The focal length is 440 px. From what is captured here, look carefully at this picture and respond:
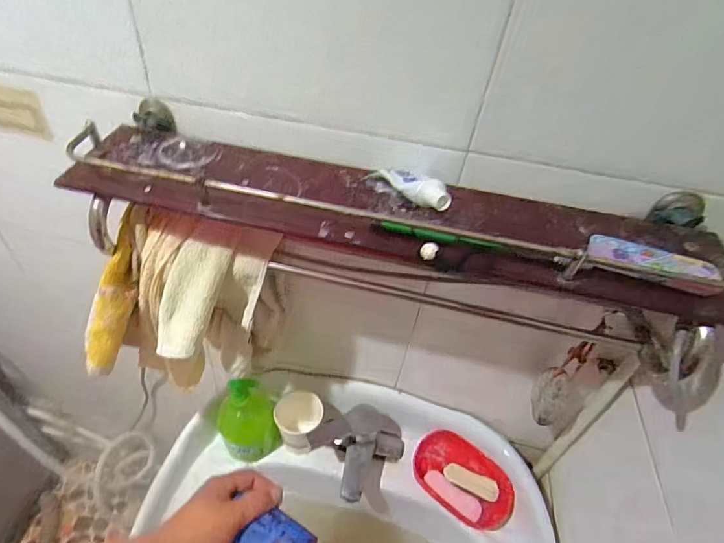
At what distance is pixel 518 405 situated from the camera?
0.760 m

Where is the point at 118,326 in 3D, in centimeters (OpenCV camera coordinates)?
(-25.9, 5.9, 44.6)

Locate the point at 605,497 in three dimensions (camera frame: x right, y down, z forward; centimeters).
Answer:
(31.3, 29.3, 59.4)

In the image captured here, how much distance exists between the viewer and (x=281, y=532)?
1.314 feet

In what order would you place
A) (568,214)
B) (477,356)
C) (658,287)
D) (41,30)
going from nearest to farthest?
(658,287)
(568,214)
(41,30)
(477,356)

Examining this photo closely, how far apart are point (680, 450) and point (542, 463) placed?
298mm

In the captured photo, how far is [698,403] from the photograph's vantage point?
45.2 cm

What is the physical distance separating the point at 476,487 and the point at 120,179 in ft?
2.109

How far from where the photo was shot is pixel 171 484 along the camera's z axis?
62.7cm

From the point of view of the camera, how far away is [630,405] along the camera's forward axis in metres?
0.551

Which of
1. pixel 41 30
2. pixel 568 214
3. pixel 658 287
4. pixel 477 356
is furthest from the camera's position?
pixel 477 356

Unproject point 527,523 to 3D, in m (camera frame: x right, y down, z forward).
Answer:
(0.232, 0.358, 0.643)

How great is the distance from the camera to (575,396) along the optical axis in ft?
2.162

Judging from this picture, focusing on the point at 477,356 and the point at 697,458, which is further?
the point at 477,356

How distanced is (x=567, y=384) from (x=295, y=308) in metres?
0.376

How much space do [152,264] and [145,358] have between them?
16.2 centimetres

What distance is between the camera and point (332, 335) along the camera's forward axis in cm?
69.2

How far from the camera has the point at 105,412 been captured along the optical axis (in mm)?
1128

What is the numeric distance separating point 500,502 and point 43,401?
1.107 metres

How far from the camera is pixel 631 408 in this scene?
0.551m

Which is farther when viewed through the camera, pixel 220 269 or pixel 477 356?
pixel 477 356

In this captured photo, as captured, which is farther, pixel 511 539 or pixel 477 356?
pixel 477 356

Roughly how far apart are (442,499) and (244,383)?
34.2cm
